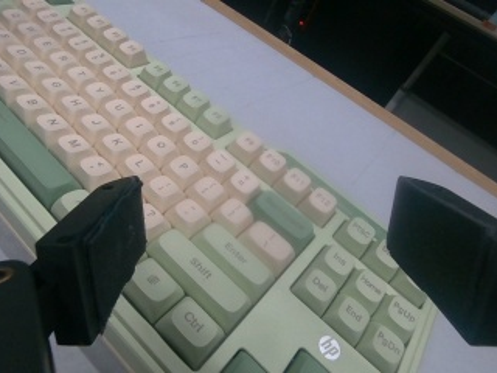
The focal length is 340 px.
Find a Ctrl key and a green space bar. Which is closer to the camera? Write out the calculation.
Ctrl key: at (187, 327), depth ≈ 12.7 cm
Green space bar: at (38, 168), depth ≈ 15.3 cm
Compare the depths: 12.7 < 15.3
Answer: Ctrl key
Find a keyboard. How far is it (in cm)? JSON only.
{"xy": [269, 289], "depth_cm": 15.5}
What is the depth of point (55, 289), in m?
0.064
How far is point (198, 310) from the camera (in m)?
0.133
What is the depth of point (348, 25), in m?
1.582
